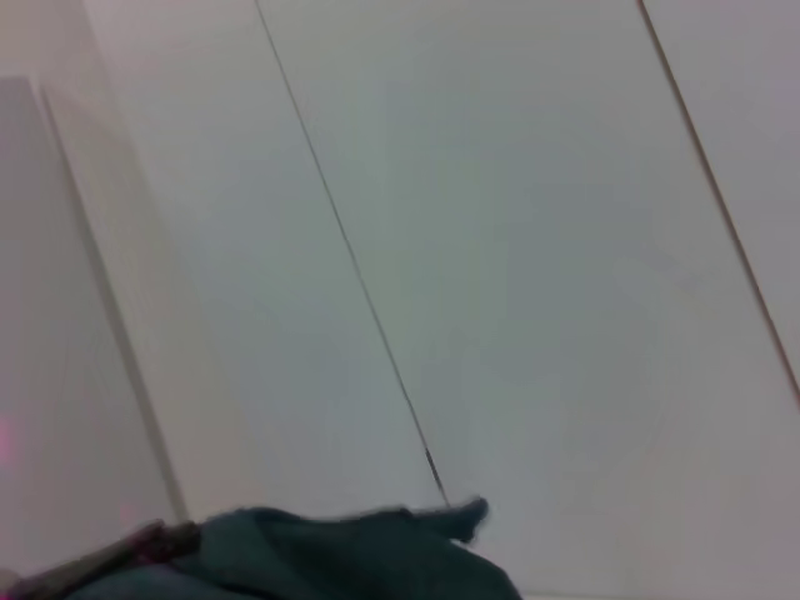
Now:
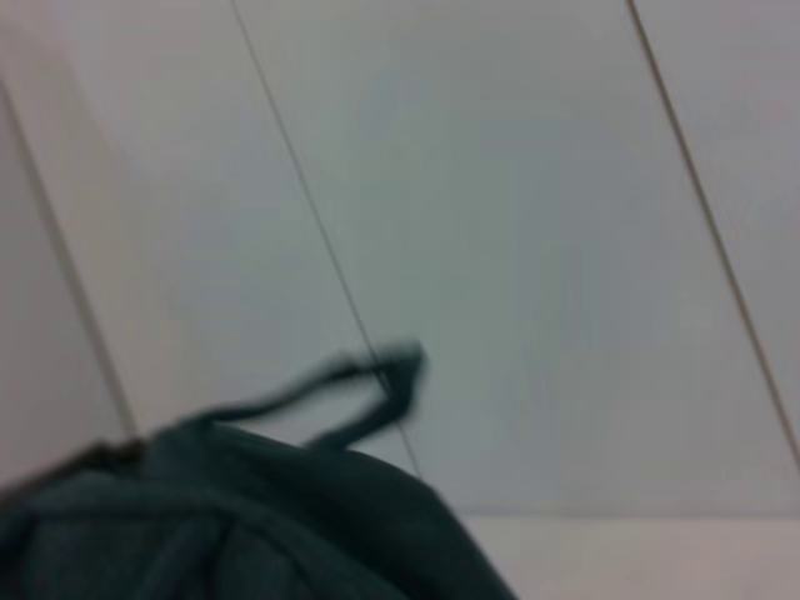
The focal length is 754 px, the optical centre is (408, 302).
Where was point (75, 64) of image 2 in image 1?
[133, 136]
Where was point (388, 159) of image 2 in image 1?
[433, 230]
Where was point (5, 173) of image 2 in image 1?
[62, 236]
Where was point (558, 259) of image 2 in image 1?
[603, 330]
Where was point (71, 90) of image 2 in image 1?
[128, 160]
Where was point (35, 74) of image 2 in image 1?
[94, 144]
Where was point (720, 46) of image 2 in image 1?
[764, 128]
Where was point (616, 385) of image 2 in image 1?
[665, 459]
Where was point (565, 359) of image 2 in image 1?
[612, 431]
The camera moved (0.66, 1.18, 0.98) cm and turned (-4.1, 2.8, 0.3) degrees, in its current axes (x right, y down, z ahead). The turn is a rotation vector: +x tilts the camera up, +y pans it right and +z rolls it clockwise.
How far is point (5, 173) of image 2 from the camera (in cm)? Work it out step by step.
Match in image 1: (62, 236)
Lens distortion: small
Corrected for the turn = (62, 236) rotated by (4.1, -2.8, -0.3) degrees = (12, 181)
Parallax in y = 181 - 173 = 8 px, too small to triangulate
Depth by eye ≈ 140.3 cm
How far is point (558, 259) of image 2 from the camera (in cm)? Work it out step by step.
Match in image 1: (603, 330)
Lens distortion: small
Corrected for the turn = (603, 330) rotated by (4.1, -2.8, -0.3) degrees = (564, 275)
Parallax in y = 275 - 259 = 16 px
Pixels from centre = 275 - 302 = -27 px
Depth = (focal length * move down - pixels from centre * move ahead) / parallax = (754 * 1.18 - (-27) * 0.98) / 16 = (889.72 - (-26.46)) / 16 = 916.18 / 16 = 57.3 cm
